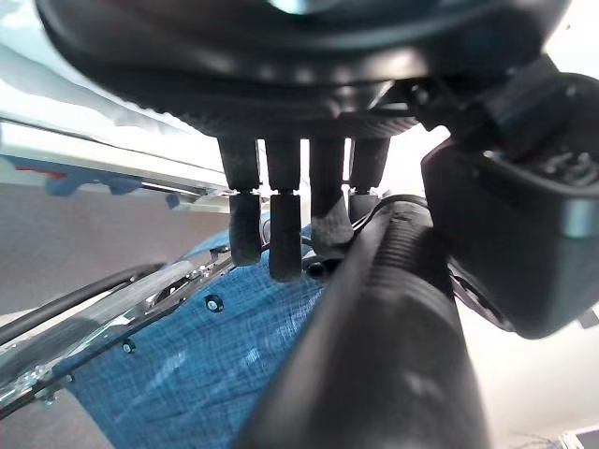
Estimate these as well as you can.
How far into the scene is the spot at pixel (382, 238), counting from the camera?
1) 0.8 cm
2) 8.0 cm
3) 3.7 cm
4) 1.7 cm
2)
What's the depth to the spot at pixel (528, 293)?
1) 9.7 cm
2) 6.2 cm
2)
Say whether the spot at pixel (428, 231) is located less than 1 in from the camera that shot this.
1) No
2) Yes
1)
